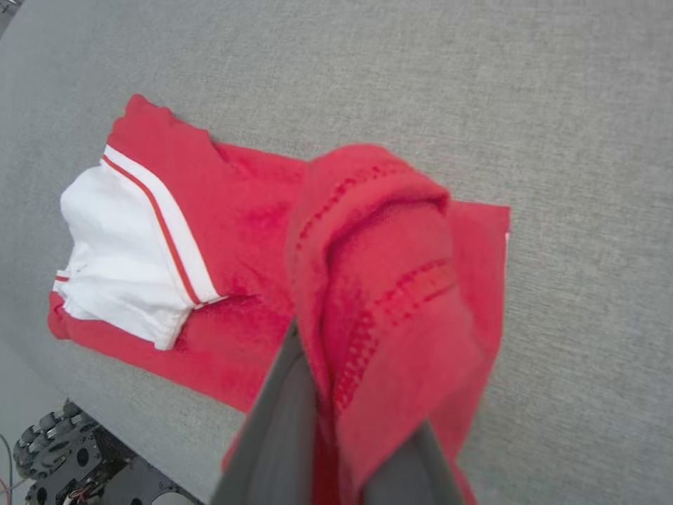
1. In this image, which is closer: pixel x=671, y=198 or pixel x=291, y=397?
pixel x=291, y=397
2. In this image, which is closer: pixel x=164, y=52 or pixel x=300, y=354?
pixel x=300, y=354
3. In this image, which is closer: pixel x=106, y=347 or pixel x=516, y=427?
pixel x=516, y=427
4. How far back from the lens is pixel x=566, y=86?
17.1 cm
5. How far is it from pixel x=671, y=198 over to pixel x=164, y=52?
34.8 cm
